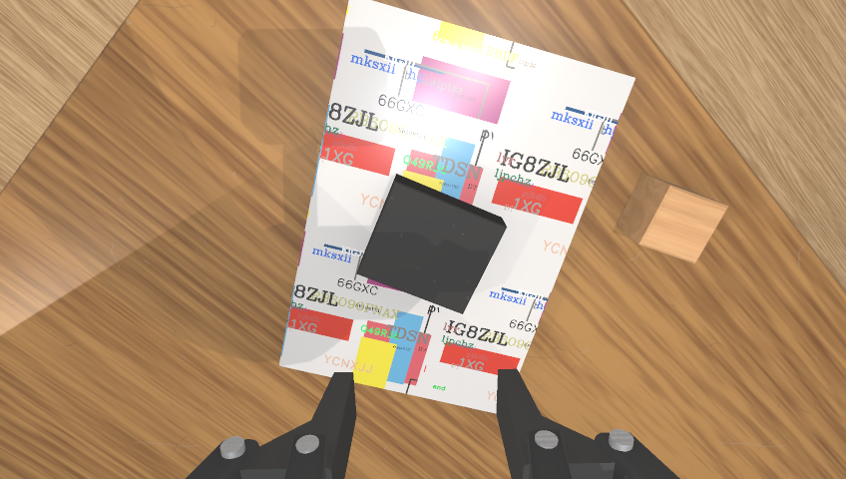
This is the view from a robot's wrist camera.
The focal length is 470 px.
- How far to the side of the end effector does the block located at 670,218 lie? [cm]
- Just about 14.2 cm right.
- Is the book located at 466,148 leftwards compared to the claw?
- no
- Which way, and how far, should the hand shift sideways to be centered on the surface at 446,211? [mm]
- 14 mm right, approximately.
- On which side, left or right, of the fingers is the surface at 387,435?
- Should be left.
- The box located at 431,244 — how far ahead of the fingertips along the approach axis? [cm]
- I'd say 15.6 cm.
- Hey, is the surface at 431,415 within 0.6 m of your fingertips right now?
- yes
